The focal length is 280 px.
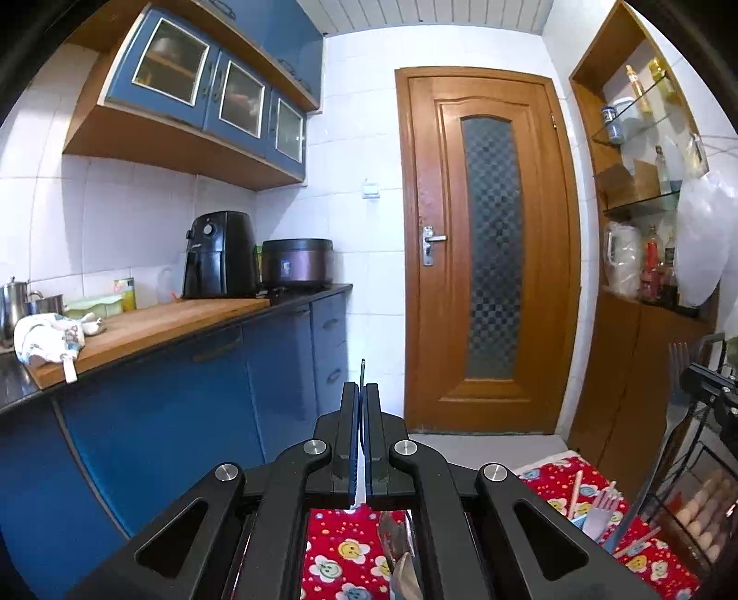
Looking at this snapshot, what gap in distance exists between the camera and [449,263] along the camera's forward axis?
1237 millimetres

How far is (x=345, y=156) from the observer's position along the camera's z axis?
49.38 inches

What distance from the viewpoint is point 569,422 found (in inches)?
44.61

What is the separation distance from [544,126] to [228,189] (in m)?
1.60

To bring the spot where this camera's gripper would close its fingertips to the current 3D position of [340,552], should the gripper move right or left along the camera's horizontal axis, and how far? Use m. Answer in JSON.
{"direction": "left", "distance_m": 0.029}

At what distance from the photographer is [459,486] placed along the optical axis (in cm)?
6.6

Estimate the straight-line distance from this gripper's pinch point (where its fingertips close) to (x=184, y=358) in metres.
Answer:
0.46

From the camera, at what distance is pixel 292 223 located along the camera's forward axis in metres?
1.39

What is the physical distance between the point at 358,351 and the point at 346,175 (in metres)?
0.88

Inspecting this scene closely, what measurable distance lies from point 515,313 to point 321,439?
1336 millimetres

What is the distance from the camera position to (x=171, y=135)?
567mm

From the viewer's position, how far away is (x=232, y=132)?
74.5 centimetres

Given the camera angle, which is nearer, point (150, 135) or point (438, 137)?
point (150, 135)

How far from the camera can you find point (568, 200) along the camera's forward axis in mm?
1015

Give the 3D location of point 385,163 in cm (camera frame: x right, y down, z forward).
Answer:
(10.5, -72.5, 121.7)

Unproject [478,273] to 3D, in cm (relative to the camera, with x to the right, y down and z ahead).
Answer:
(52.5, -19.7, 121.6)

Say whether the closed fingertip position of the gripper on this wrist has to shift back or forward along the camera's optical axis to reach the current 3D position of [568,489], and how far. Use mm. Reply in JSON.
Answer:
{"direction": "forward", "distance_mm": 166}

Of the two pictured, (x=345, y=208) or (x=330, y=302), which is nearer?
(x=330, y=302)

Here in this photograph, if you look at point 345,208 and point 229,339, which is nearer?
point 229,339

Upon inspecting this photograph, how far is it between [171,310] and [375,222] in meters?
0.97

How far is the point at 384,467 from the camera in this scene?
0.248ft

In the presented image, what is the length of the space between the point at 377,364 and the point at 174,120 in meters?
1.33

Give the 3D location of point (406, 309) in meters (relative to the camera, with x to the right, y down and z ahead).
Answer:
(0.199, -0.029, 1.319)

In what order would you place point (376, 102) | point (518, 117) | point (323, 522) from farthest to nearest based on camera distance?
point (376, 102) > point (518, 117) > point (323, 522)

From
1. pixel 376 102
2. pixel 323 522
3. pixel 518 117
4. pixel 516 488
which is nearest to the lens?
pixel 516 488

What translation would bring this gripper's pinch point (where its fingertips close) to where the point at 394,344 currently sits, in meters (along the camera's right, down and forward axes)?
(0.153, 0.103, 1.251)

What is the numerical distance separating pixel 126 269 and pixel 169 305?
0.25 m
